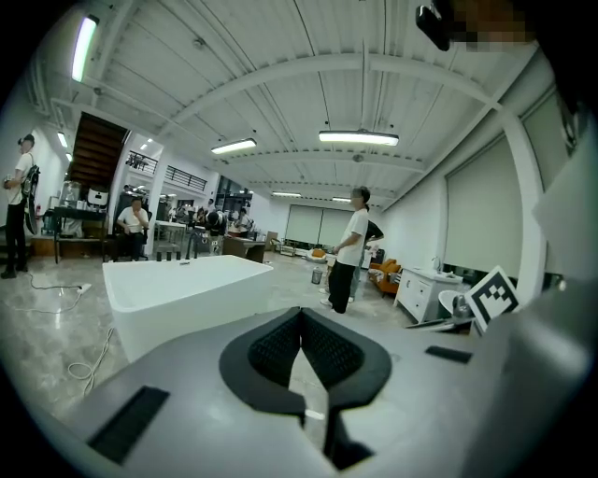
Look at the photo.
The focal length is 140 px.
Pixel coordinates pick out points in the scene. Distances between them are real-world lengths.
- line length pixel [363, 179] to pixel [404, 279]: 2938 millimeters.
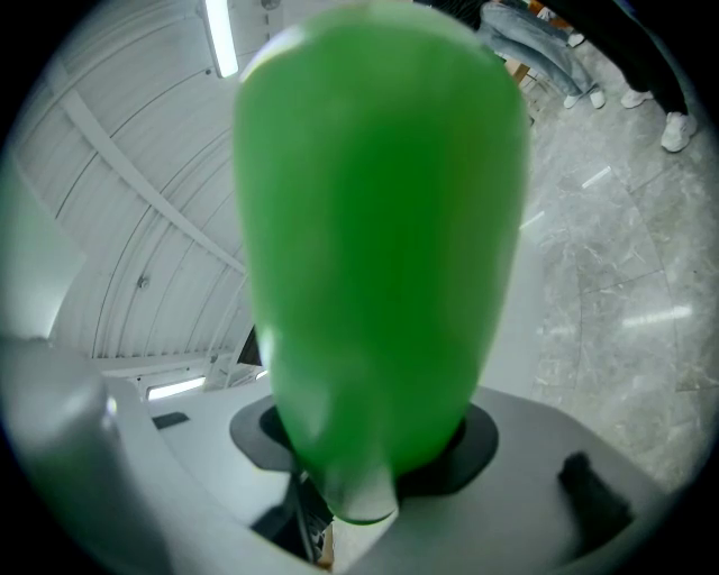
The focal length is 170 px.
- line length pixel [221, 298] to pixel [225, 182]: 1889 millimeters.
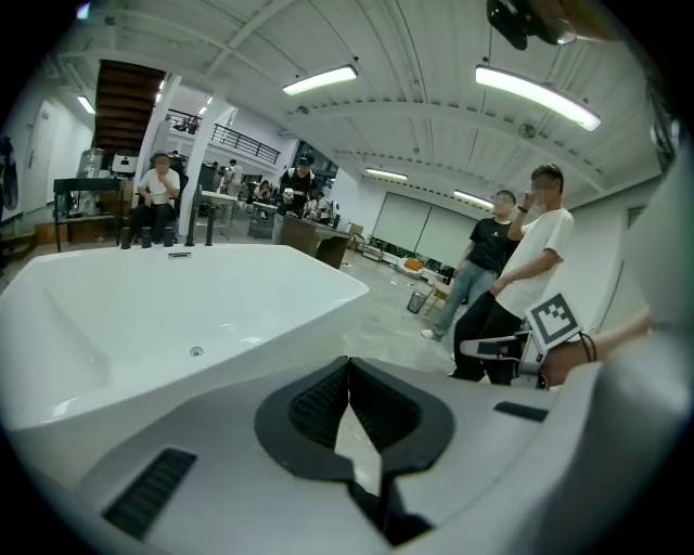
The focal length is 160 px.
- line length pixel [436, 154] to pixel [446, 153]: 234 millimeters.
